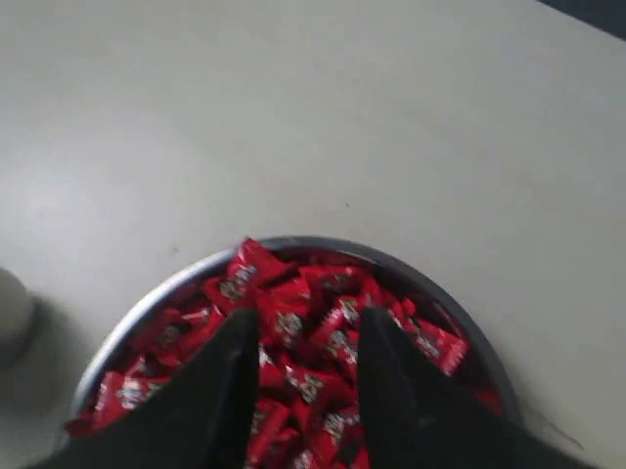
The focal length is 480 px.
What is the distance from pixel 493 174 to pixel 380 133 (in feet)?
0.283

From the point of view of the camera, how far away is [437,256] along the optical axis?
31.8 cm

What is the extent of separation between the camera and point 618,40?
390 mm

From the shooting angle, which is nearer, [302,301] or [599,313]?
[302,301]

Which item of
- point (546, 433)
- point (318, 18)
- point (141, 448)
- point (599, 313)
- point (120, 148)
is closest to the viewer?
point (141, 448)

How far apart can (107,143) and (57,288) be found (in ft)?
0.383

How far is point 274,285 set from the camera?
10.97 inches

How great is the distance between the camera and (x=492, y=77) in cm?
38.1

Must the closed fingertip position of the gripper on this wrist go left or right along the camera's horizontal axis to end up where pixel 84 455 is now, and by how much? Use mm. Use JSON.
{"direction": "left", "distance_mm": 27}

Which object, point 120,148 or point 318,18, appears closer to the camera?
point 120,148

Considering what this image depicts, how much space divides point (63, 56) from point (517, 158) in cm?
37.9

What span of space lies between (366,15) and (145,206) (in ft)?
0.812

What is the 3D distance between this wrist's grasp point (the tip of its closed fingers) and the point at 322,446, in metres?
0.161

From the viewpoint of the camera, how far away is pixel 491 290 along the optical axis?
306 mm

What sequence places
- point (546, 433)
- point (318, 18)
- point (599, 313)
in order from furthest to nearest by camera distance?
1. point (318, 18)
2. point (599, 313)
3. point (546, 433)

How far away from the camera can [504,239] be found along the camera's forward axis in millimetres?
320

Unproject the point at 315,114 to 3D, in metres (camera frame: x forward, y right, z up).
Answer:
(0.375, 0.003, 0.077)

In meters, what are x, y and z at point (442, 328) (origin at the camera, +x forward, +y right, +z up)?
(0.273, 0.074, -0.065)

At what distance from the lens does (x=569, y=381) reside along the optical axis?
28.0 cm

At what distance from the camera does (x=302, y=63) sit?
15.73 inches

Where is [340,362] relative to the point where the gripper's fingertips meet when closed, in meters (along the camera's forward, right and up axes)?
(0.145, 0.017, -0.049)

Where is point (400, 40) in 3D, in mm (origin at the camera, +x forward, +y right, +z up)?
(404, 74, 145)

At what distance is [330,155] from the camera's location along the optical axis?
0.357 meters

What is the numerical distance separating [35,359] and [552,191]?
0.353m

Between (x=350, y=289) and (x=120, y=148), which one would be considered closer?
(x=350, y=289)

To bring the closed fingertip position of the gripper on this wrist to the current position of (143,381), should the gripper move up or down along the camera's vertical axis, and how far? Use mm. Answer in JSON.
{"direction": "down", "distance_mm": 55}
